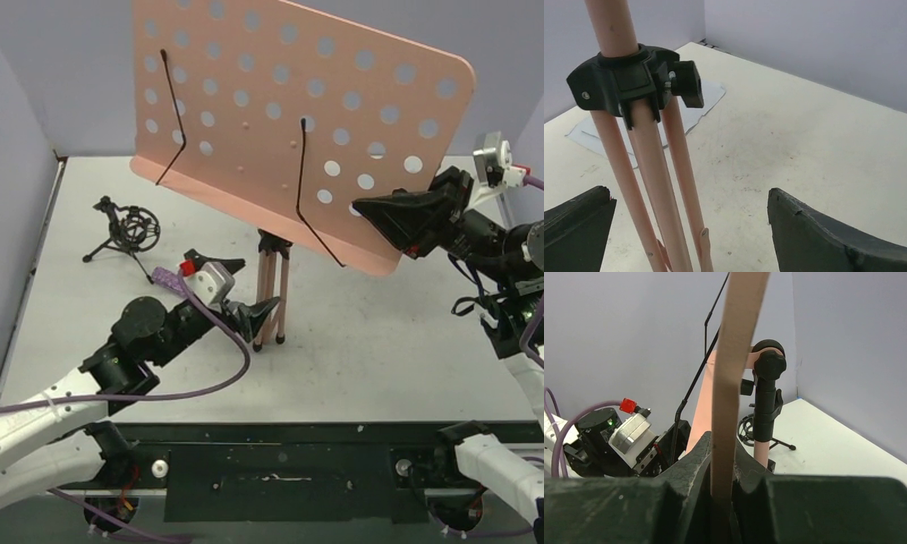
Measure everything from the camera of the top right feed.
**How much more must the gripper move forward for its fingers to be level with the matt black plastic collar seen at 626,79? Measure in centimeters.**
3.7 cm

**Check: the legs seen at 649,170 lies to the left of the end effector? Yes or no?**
yes

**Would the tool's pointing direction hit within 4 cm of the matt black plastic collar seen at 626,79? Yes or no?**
no

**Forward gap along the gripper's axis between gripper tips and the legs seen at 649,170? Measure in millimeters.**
21 mm

